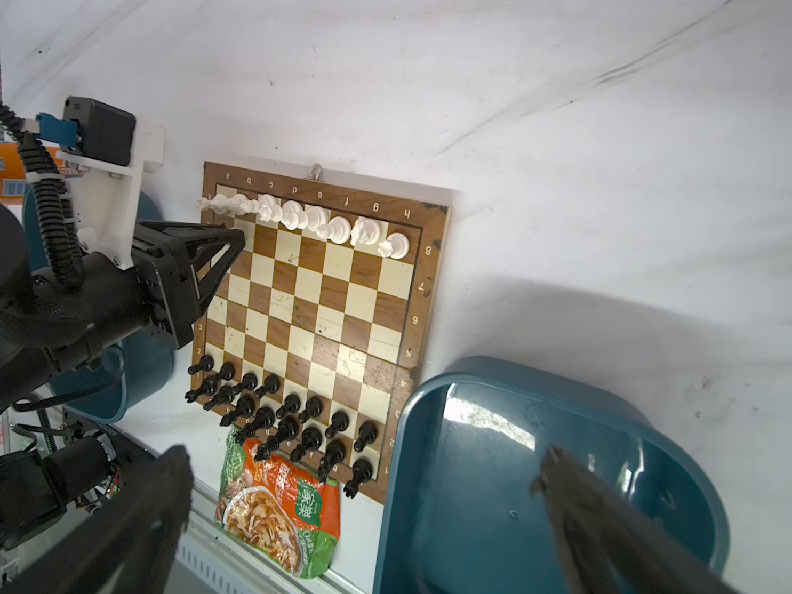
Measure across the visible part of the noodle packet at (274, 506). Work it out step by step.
Actual span ≈ 13.6 cm
Edge pixels: (221, 477), (336, 541)
Span in the image = √((336 − 221)² + (541 − 477)²) = 132 px
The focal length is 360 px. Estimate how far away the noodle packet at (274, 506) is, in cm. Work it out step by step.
Distance = focal length × actual span ÷ span in the image = 360 × 13.6 ÷ 132 = 37.1 cm
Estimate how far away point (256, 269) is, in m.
0.332
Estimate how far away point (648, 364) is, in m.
0.225
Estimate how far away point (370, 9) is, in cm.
27.4
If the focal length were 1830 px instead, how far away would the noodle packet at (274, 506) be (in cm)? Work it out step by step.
Distance = focal length × actual span ÷ span in the image = 1830 × 13.6 ÷ 132 = 188.5 cm
